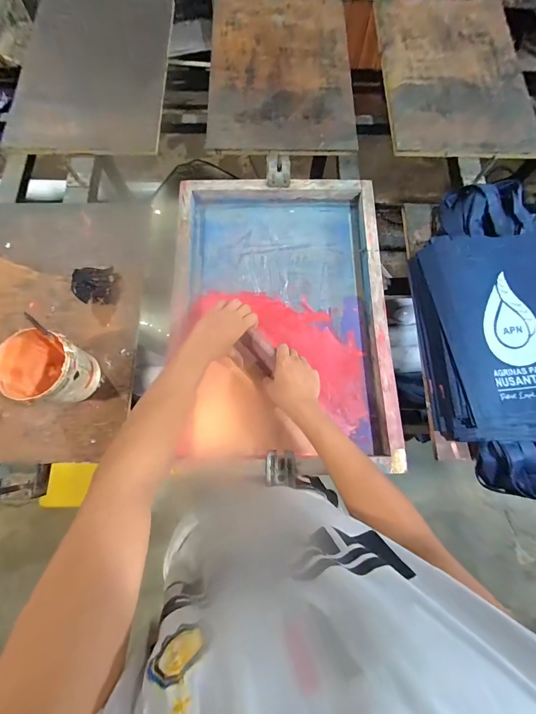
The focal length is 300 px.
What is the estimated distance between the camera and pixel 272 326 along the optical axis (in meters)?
0.665

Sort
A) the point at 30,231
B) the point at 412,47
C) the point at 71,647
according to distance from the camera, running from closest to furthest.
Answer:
the point at 71,647, the point at 30,231, the point at 412,47

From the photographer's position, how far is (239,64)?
0.887 m

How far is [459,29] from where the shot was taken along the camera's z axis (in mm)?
937

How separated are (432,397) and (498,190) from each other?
551 millimetres

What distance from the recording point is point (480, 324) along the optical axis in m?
0.654

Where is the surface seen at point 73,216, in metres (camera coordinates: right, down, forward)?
(-0.482, -0.350, 0.757)

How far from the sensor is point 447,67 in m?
0.907

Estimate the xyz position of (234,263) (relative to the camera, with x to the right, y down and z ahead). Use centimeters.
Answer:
(-7.8, -21.9, 71.3)

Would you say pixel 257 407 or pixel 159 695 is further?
pixel 257 407

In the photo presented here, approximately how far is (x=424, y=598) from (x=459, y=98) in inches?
45.67

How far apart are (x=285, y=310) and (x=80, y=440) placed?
49.9 cm

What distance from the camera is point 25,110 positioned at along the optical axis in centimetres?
84.4

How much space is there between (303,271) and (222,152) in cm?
43.5

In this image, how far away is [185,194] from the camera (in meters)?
0.718

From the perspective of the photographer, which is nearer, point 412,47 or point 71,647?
point 71,647

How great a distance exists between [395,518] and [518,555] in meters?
1.638

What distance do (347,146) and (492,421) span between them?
2.480ft

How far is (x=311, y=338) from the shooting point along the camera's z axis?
2.180 ft

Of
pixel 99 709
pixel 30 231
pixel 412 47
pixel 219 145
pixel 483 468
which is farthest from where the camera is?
pixel 412 47

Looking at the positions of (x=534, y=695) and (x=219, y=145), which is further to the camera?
(x=219, y=145)

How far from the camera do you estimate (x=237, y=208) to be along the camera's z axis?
0.743 m

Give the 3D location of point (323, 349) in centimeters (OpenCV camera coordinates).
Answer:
(12.1, -1.7, 65.9)
